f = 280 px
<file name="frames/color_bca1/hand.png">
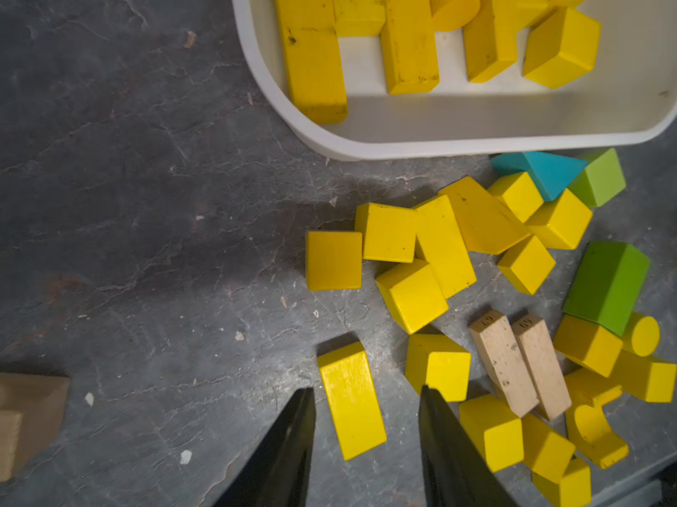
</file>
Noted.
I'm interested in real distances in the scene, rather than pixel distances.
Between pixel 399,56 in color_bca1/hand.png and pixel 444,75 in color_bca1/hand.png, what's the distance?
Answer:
4.1 centimeters.
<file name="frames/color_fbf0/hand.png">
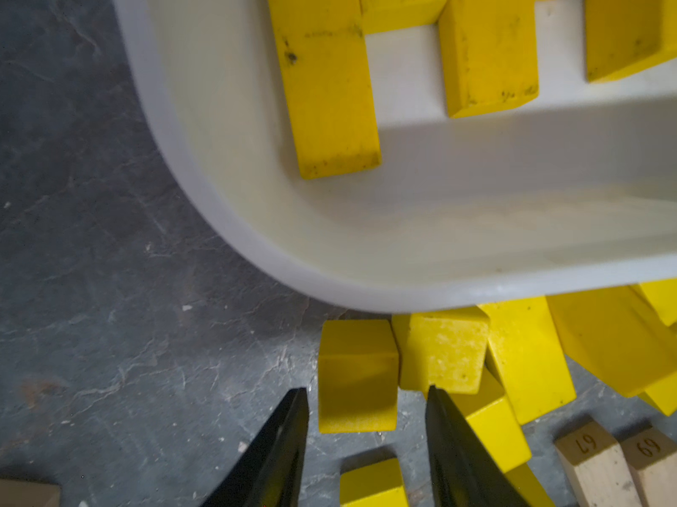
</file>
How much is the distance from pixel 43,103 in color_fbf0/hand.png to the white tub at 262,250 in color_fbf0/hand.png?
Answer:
12.4 centimeters.
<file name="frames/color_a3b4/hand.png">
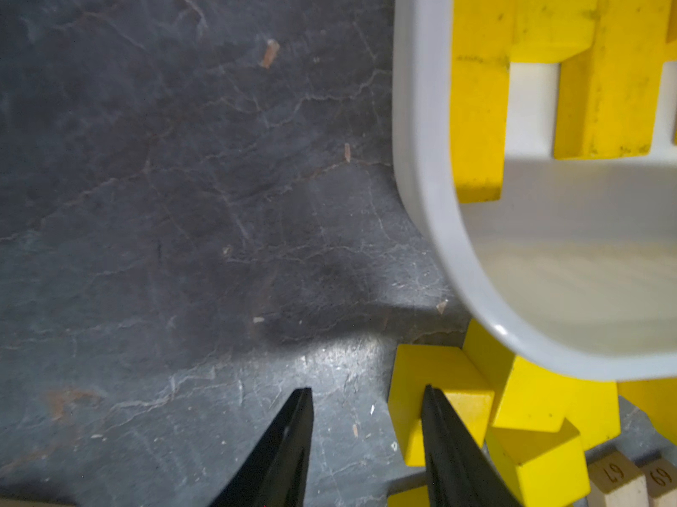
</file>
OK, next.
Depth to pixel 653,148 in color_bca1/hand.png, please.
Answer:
21.8 centimeters.
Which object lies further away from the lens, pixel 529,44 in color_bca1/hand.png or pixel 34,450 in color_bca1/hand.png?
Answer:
Pixel 529,44 in color_bca1/hand.png.
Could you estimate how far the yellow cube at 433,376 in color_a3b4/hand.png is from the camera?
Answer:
10.3 centimeters.
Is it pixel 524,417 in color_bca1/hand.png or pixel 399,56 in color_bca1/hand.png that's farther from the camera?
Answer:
Pixel 524,417 in color_bca1/hand.png.
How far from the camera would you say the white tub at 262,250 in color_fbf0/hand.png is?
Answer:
5.7 centimeters.
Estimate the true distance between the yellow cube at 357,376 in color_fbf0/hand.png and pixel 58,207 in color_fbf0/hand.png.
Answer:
13.3 centimeters.
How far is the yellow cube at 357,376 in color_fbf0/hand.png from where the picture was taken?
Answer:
10.2 centimeters.
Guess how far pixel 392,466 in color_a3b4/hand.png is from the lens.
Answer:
13.4 centimeters.
